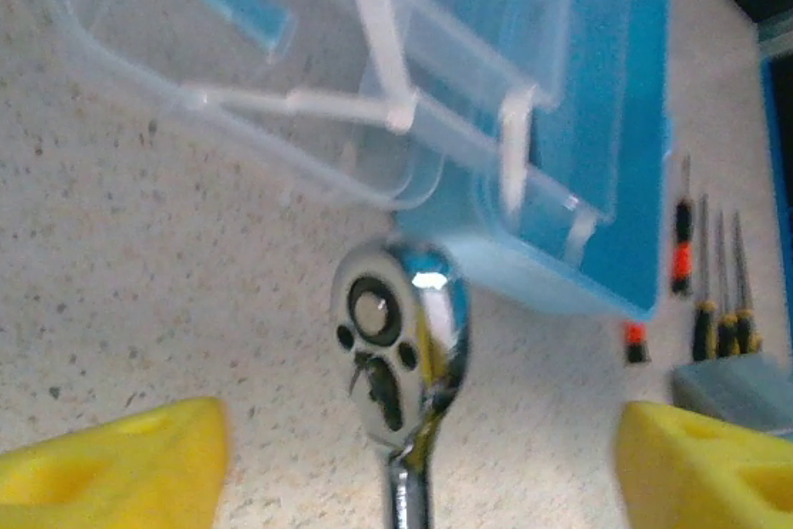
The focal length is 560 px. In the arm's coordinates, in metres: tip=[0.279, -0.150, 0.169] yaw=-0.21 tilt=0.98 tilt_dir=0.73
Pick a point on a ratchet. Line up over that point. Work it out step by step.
Ratchet: at (398, 328)
Spot straight below the gripper: (395, 428)
Error right in the picture ≈ -0.004 m
Error up in the picture ≈ 0.017 m
Picture right, in the arm's axes = (cos(yaw), sin(yaw)) = (cos(-0.21), sin(-0.21)) = (0.978, -0.208)
Picture up, in the arm's axes = (-sin(yaw), cos(yaw)) = (0.208, 0.978)
Move = error right × picture right + error up × picture up = -0.004 × (0.978, -0.208) + 0.017 × (0.208, 0.978) = (0.000, 0.017) m
Goal = tip + move = (0.279, -0.150) + (0.000, 0.017) = (0.279, -0.133) m
Distance to move = √(0.000² + 0.017²) = 0.017 m
Already lined up (within 0.02 m)? 0.017 < 0.02, so yes
